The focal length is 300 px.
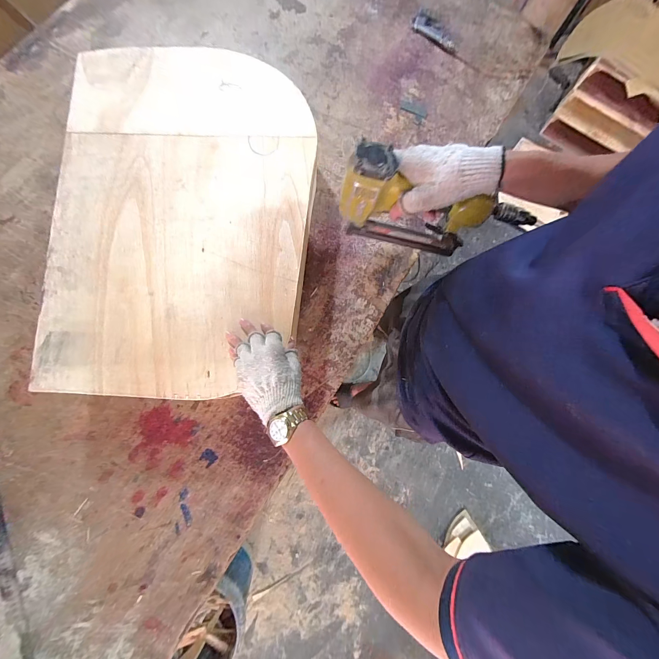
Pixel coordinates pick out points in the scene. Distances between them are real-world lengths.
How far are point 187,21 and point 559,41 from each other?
5.766 feet

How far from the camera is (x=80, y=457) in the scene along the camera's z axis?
21.36 inches

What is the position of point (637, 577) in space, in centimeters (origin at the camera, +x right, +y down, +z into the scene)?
(16.3, 13.1, 15.8)

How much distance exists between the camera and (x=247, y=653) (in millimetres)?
1037

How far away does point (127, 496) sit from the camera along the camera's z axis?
1.763 ft

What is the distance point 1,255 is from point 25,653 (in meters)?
0.70

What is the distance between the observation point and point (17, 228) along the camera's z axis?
0.62 m

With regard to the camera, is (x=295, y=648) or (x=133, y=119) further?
(x=295, y=648)

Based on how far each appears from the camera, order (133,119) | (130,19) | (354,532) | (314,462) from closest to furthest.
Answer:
(354,532) < (314,462) < (133,119) < (130,19)

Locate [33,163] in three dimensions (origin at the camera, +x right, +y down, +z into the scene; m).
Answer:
(-0.648, -0.364, 0.658)

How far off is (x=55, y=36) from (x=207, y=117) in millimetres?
536

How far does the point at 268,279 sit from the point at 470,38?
0.85m

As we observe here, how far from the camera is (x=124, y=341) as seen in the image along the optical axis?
1.574 feet

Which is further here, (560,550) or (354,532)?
(354,532)

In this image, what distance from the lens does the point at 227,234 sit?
53.2cm

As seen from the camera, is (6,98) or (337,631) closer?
(6,98)

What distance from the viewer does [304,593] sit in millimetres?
1122

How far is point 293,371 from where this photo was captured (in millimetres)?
443

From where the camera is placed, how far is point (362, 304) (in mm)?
643

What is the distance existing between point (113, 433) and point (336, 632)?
1.14 metres

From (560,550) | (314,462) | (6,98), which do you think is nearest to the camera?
(560,550)

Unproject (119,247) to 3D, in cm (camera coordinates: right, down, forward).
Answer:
(-35.7, -13.9, 51.0)

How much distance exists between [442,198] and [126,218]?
1.695 ft
